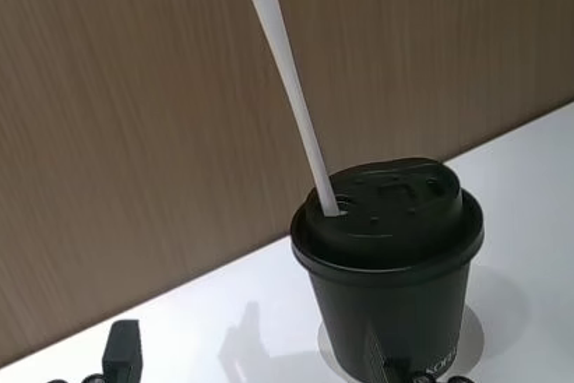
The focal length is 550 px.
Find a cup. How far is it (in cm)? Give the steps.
Position in the image: (386, 263)
Opposite edges: (310, 280), (469, 261)
Apparent size = √((469 - 310)² + (280 - 261)²) = 160 px
Actual size ≈ 6.9 cm
Distance from the camera = focal length · actual size / apparent size = 550 · 6.9 / 160 = 23.7 cm
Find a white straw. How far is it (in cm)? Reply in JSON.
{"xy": [266, 0], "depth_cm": 17.7}
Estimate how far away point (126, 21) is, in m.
0.333
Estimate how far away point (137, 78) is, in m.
0.350
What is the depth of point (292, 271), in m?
0.406
